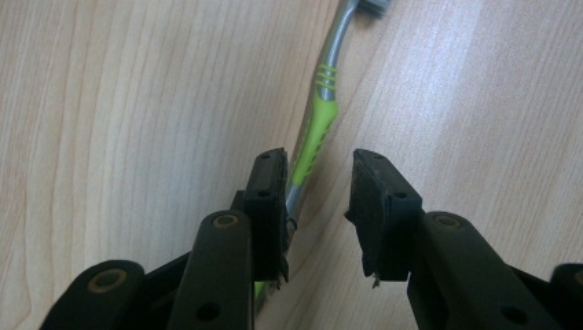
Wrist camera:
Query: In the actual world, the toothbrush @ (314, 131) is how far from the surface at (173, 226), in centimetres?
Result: 7.9 cm
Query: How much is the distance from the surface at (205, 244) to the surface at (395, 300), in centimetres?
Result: 10.6 cm
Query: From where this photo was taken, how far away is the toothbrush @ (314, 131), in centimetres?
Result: 12.1 cm
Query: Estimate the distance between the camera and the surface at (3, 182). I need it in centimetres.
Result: 14.2 cm
